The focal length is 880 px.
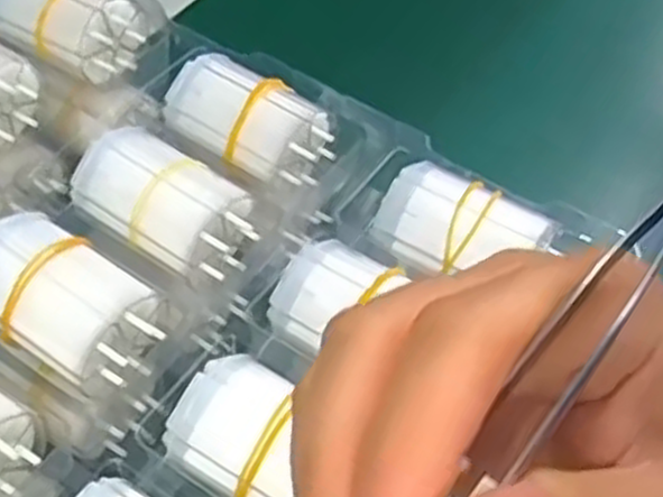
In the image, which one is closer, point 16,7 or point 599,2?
point 16,7

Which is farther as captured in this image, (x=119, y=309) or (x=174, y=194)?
(x=174, y=194)

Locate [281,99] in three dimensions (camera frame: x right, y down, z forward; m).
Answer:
(-0.019, -0.055, 0.324)

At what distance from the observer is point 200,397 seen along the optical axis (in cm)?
25.1

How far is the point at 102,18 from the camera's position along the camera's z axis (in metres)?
0.348

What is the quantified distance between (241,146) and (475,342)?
0.651 ft

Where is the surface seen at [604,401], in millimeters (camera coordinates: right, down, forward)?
(51, 28, 162)

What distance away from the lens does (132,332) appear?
0.272m

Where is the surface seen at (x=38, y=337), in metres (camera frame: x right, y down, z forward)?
(-0.088, 0.027, 0.266)

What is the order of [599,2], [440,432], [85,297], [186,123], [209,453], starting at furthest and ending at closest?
1. [599,2]
2. [186,123]
3. [85,297]
4. [209,453]
5. [440,432]

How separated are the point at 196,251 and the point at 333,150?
77mm

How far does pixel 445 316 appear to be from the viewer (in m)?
0.145

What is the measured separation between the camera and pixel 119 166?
305mm

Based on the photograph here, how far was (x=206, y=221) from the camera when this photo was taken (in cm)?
29.3

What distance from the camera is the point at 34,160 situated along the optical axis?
0.358 m

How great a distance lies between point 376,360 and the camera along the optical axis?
0.484 ft

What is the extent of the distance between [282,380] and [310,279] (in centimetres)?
3.5

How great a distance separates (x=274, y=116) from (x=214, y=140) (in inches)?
1.03

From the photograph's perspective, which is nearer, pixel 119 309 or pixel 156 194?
pixel 119 309

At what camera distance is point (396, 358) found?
0.144 metres

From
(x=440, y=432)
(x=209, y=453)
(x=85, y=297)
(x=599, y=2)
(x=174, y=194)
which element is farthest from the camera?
(x=599, y=2)
